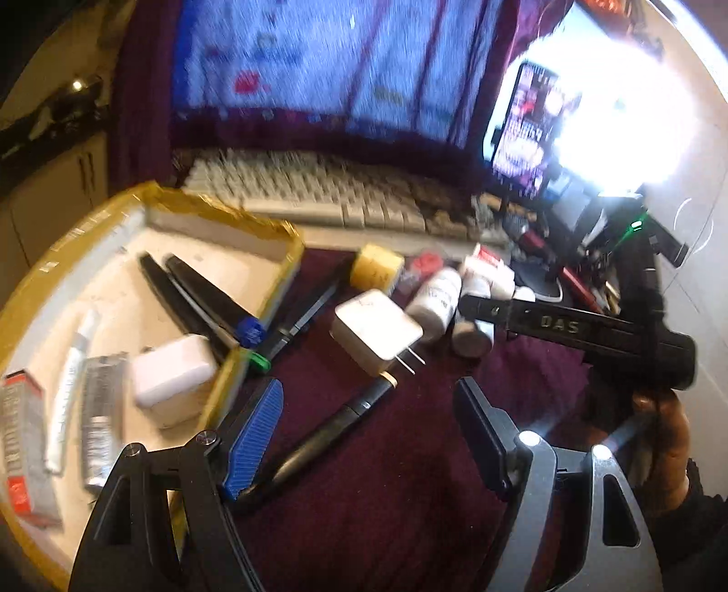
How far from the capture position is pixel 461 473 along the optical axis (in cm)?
14.4

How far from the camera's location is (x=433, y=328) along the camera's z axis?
19.4 centimetres

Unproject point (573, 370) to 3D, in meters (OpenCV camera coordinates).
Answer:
(0.226, 0.068, 0.236)

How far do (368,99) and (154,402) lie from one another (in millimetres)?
354

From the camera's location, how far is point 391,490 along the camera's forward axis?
130mm

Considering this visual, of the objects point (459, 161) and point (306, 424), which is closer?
point (306, 424)

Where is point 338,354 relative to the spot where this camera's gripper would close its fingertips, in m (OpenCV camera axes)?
(-0.018, -0.004, 0.056)

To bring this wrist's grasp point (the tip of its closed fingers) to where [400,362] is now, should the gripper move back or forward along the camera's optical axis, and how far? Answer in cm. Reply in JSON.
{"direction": "forward", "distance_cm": 5.2}

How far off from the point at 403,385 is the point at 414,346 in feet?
0.092

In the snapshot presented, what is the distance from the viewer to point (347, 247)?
0.903 ft

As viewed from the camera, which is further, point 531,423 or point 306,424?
point 531,423

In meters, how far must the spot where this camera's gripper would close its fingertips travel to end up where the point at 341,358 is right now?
0.056

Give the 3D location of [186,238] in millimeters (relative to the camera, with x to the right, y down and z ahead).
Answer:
(-169, -66, 219)

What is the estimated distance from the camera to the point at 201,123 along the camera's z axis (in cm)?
24.5

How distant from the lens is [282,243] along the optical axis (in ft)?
0.722

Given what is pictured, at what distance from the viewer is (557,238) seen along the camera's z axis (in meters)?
0.382

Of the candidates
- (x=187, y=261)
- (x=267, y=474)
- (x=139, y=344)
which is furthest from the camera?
(x=187, y=261)

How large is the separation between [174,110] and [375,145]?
0.926ft

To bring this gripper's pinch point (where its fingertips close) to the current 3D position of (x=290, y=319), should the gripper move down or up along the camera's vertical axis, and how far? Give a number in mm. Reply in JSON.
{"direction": "up", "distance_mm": 27}

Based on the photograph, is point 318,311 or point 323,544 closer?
point 323,544

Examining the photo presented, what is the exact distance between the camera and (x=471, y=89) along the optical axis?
254 millimetres

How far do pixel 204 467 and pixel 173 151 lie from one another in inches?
14.29

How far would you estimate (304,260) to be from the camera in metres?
0.246

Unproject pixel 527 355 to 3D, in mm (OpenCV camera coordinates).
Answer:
(155, 46, 232)

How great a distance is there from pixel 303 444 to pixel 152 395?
8.1 centimetres

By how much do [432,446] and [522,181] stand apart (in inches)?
11.60

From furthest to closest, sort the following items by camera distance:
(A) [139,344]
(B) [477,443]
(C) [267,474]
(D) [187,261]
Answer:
1. (D) [187,261]
2. (A) [139,344]
3. (C) [267,474]
4. (B) [477,443]
